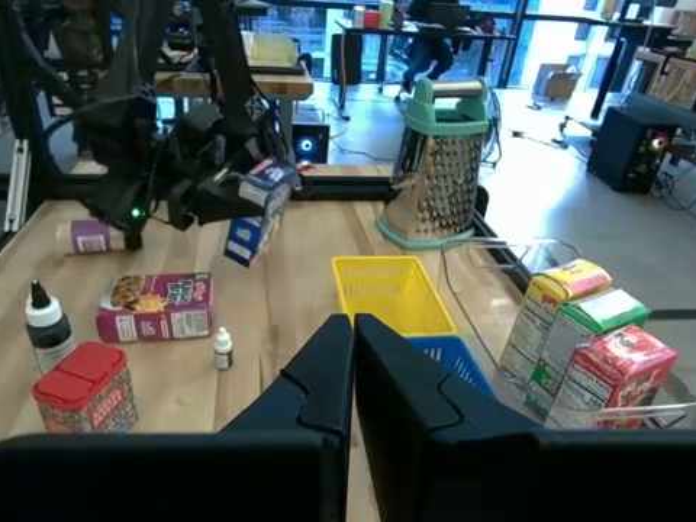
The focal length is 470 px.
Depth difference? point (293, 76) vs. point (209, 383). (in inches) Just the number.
44.7
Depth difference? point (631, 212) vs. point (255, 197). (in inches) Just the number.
100.2
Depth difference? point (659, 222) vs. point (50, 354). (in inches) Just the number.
100.9
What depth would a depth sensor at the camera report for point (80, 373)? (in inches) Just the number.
14.1
